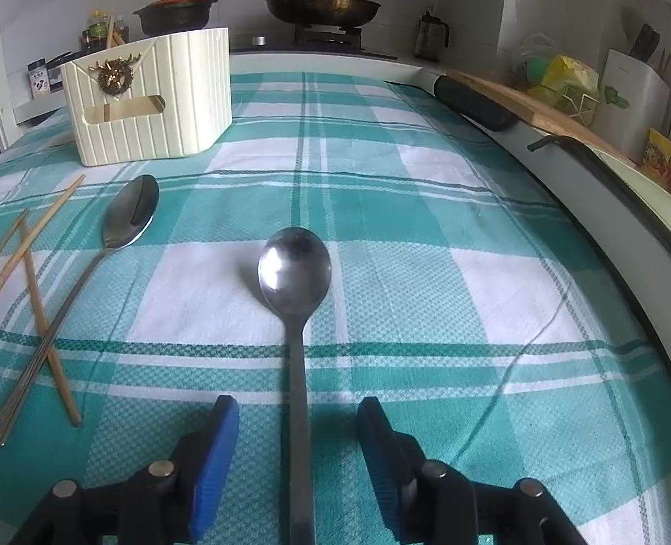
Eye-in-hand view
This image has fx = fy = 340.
Question: I want to know how far the steel spoon at pixel x=297, y=276 is from the spot at pixel x=262, y=376. I need it in centimeters. Just the number.
Answer: 5.2

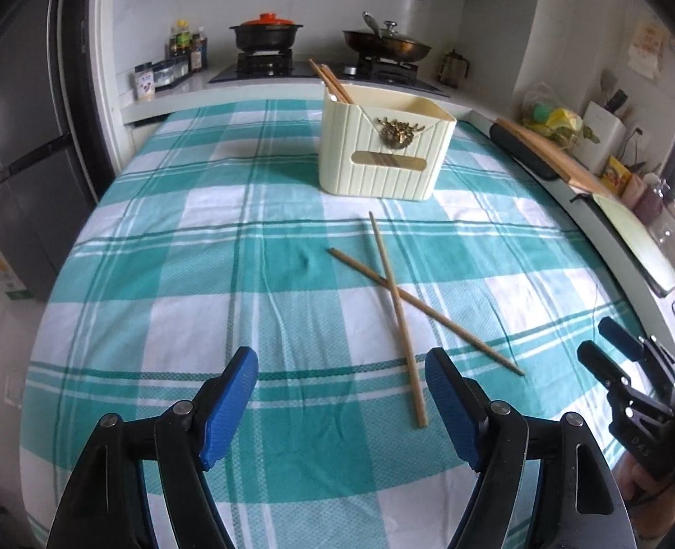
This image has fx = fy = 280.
Question: I want to know how far the cream box at pixel x=383, y=148 is from the spot at pixel x=456, y=270. I need it in centimeters. Just the number.
Answer: 16.5

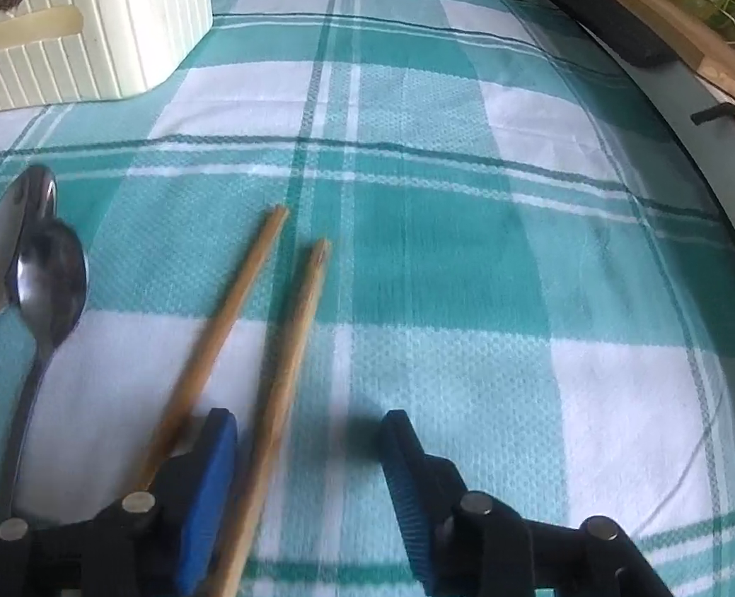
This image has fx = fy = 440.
Question: I want to know how far the spoons at pixel x=52, y=282 is from the holder at pixel x=87, y=6. I need it in centimeters. Just the number.
Answer: 15.2

